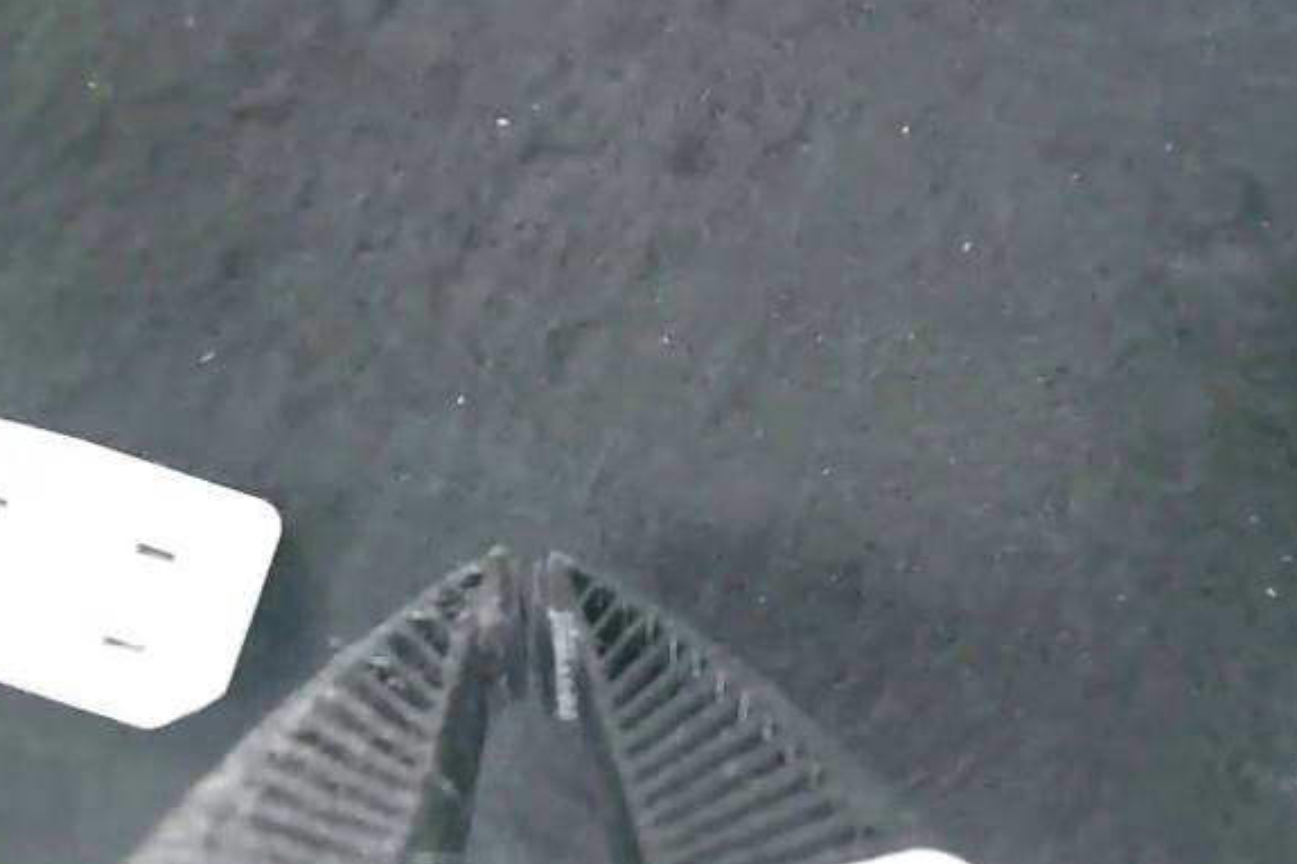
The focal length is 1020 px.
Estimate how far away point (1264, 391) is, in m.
0.149
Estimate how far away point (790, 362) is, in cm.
14.7
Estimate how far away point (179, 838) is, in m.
0.084
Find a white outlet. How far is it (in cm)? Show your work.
Pixel: (59, 587)
Endpoints: (19, 688), (98, 445)
Size in pixels = sqrt((98 - 19)^2 + (688 - 445)^2) = 256 px
True size: about 3.2 cm
Depth = focal length * true size / size in pixels = 1020 * 3.2 / 256 = 12.8 cm
